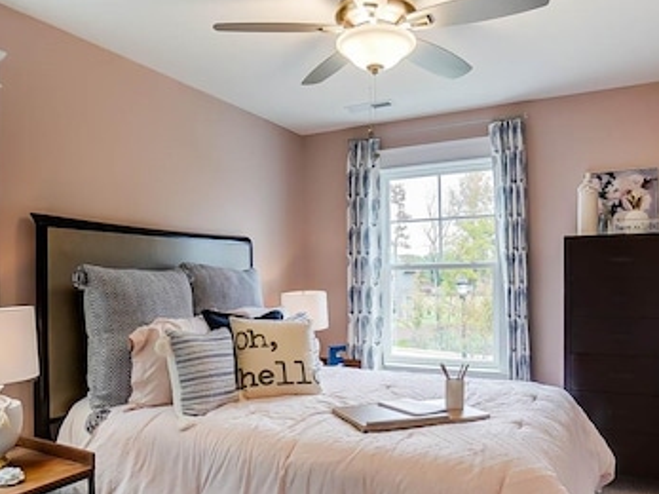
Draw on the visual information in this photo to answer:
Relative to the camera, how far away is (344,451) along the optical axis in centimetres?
189

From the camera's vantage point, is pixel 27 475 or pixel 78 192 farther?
pixel 78 192

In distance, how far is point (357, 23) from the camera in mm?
2441

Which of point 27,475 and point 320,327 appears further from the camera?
point 320,327

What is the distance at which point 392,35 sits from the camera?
2.29 metres

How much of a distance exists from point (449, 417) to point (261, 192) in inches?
107

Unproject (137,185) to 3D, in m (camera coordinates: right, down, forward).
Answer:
(-1.15, -0.36, 3.30)

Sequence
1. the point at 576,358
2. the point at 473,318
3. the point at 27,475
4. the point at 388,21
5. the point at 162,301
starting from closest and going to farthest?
the point at 27,475 < the point at 388,21 < the point at 162,301 < the point at 576,358 < the point at 473,318

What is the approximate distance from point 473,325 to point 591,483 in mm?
2030

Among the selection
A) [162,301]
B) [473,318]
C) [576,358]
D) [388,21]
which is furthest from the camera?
[473,318]

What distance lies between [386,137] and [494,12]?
8.45 ft

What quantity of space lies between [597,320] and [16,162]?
3411mm

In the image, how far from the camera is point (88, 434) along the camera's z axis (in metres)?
2.43

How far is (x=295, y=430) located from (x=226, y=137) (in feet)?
8.49

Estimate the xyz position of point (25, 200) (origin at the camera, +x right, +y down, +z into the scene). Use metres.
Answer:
(-1.48, -0.22, 2.65)

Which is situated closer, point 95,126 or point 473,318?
point 95,126

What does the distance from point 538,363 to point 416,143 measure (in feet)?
6.39

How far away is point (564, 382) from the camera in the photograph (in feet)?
11.9

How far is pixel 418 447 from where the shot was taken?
186cm

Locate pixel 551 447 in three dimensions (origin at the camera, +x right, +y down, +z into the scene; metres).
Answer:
(0.80, 0.73, 2.01)

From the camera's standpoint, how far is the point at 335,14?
2.65 metres

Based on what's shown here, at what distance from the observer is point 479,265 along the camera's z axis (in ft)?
14.5

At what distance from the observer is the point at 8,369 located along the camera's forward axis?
200 cm
